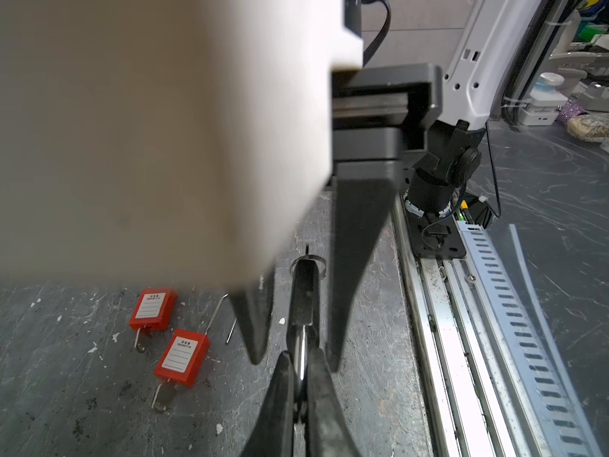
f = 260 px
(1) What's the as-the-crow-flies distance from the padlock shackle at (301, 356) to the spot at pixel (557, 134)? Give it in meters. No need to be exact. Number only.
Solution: 0.75
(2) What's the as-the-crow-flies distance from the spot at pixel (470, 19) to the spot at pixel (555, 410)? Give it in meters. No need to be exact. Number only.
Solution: 0.37
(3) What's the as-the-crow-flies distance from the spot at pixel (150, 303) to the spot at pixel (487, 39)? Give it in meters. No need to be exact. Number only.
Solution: 0.47
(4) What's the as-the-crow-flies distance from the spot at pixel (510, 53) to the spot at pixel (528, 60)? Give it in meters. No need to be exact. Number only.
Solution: 0.40
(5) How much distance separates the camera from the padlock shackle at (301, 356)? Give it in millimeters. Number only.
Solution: 85
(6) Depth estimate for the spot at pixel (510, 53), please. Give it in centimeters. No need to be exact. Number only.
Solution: 27
